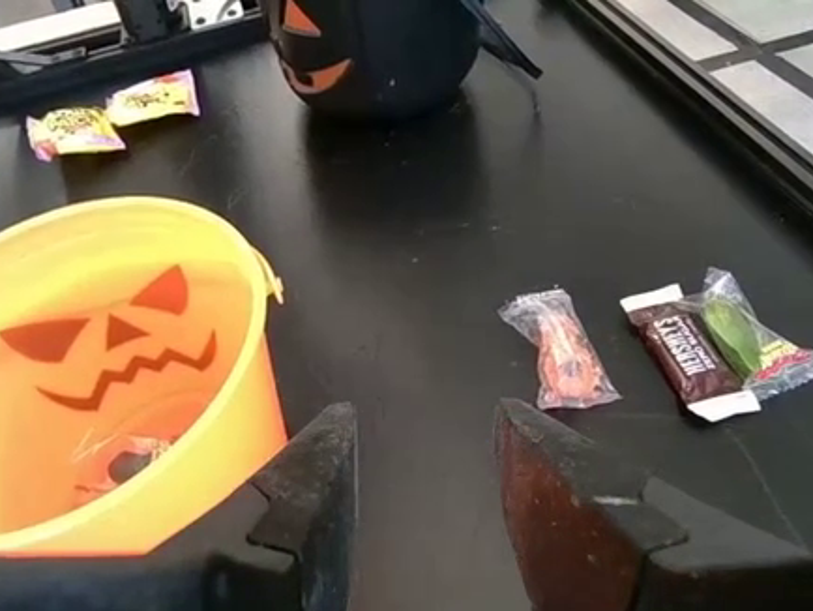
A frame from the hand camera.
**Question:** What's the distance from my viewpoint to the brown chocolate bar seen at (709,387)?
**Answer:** Roughly 27.8 cm

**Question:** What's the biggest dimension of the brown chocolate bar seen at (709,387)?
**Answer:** Roughly 7.5 cm

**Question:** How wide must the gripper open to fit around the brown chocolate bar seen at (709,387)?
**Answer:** Roughly 2.6 cm

